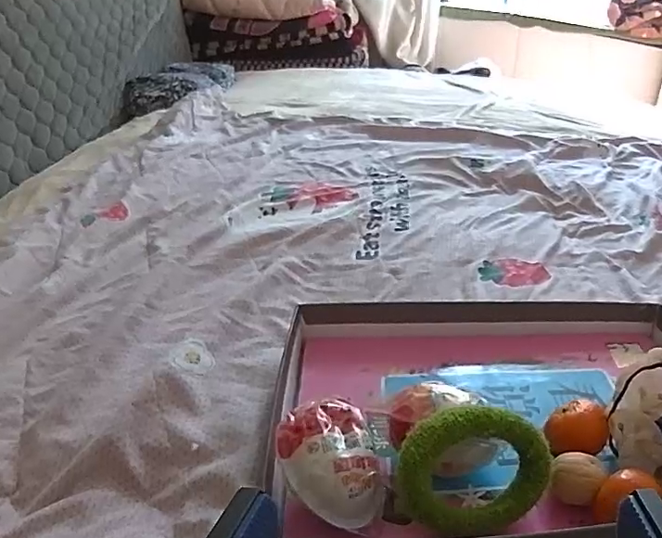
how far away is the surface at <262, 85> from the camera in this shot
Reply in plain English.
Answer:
Along the camera's viewing axis, the surface at <262, 85> is 1.517 meters out.
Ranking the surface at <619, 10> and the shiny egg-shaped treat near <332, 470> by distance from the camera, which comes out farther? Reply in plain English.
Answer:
Checking the surface at <619, 10> against the shiny egg-shaped treat near <332, 470>, the farther from the camera turns out to be the surface at <619, 10>.
